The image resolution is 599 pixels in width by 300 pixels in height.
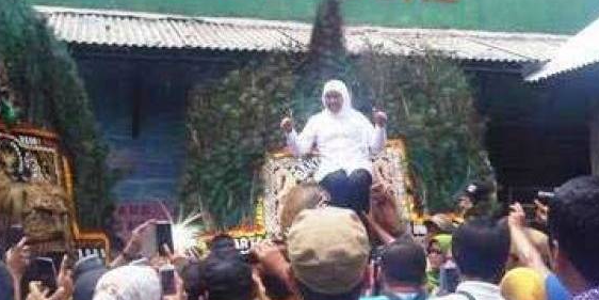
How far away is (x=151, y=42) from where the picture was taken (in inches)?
459

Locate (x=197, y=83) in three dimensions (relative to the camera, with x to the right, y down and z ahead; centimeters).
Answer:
(-114, -74, 1224)

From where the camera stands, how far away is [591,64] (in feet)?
33.4

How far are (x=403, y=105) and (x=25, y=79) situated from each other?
421cm

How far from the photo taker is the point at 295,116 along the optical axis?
36.1 feet

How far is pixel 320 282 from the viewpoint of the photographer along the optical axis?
101 inches

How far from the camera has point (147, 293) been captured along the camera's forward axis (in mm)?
3718

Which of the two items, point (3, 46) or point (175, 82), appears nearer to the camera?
point (3, 46)

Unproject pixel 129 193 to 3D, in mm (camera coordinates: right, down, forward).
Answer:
(-2044, 526, 13098)

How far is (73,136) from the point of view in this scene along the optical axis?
29.2ft

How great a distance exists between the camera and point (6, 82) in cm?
832

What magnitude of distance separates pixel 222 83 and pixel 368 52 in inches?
61.6

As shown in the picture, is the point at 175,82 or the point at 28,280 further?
the point at 175,82

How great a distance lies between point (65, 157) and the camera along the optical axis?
8.90 m

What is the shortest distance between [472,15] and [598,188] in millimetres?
12882

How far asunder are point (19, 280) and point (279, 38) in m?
8.48

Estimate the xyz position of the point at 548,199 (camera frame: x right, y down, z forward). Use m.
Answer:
(0.63, 0.12, 2.72)

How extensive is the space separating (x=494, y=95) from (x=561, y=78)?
326 centimetres

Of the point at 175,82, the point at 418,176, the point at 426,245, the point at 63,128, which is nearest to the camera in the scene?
the point at 426,245

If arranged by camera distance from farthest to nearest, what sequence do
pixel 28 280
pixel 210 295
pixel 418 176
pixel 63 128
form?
1. pixel 418 176
2. pixel 63 128
3. pixel 28 280
4. pixel 210 295

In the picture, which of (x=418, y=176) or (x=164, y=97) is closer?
(x=418, y=176)

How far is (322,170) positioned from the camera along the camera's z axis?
8.56 m

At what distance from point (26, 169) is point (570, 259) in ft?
21.1
